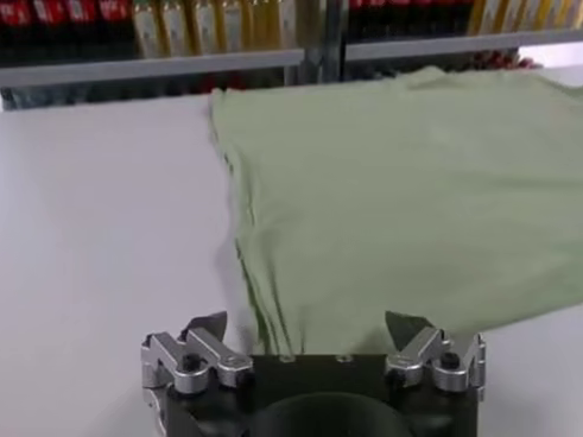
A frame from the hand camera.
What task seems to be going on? Handling or folding cloth
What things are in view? Green cloth, white table, gripper, shelves, bottles
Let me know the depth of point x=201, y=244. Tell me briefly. The estimated depth of point x=201, y=244 from the camera is 30.8 cm.
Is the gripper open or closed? The gripper is open, with its two fingers spread apart.
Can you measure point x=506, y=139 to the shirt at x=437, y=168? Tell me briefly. A straight line from point x=506, y=139 to the shirt at x=437, y=168 would be 12.0 cm long.
